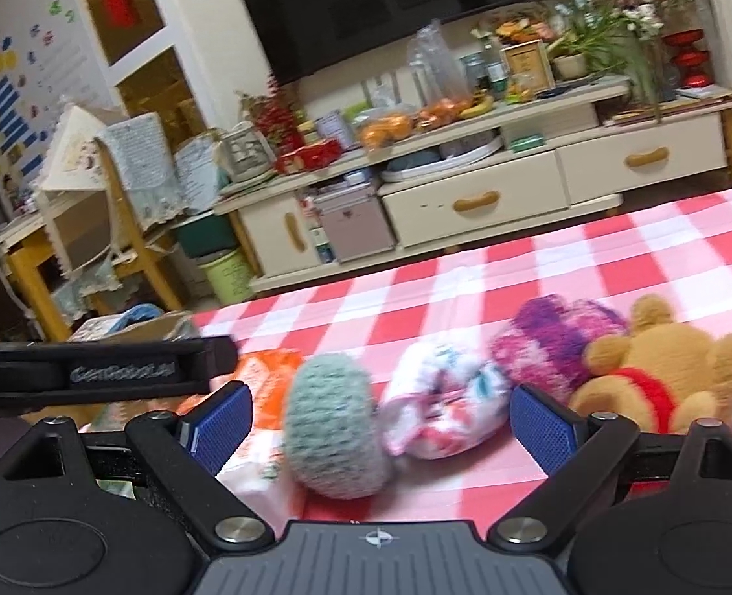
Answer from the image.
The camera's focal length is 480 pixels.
Query: Tell me which of the spot at 729,54 and the spot at 2,148 sits nearer to the lens.
Result: the spot at 729,54
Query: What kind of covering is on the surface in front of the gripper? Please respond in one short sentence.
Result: The surface is covered with a red, pink and white checked cloth.
Query: How far is the spot at 333,424 from me, looking through this camera? (Unit: metres)
Result: 0.235 meters
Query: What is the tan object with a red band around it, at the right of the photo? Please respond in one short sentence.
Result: It is a plush teddy bear.
Query: What distance is the bear at 664,365 from the camera at? (Unit: metres)
Result: 0.186 meters
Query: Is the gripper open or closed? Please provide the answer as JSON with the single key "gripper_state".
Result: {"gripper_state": "open"}
